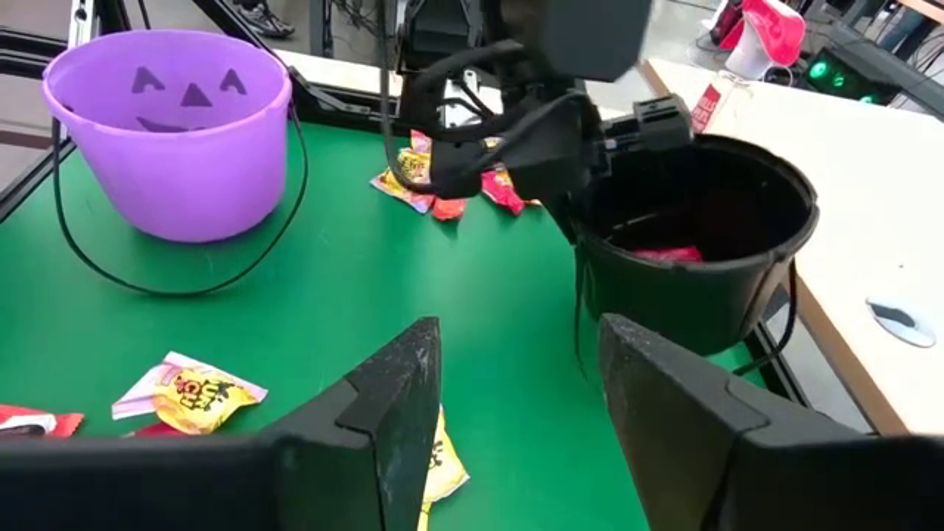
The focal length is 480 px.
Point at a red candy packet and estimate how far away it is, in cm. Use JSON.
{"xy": [44, 422], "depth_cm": 29.6}
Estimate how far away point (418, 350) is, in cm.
8.6
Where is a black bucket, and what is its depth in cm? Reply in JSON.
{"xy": [710, 196], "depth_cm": 39.0}
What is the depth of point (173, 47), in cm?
44.7
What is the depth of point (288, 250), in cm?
46.0
